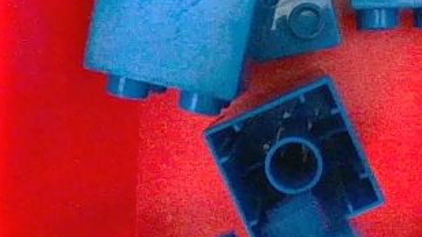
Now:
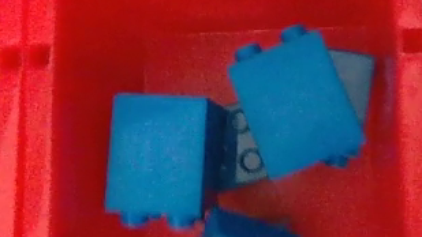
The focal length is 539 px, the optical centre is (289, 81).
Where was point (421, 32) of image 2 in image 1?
out of view
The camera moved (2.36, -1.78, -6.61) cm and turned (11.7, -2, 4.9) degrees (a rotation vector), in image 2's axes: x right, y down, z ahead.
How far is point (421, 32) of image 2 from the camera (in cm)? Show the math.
Match in image 1: out of view, so can't triangulate
Estimated depth ≈ 15.4 cm
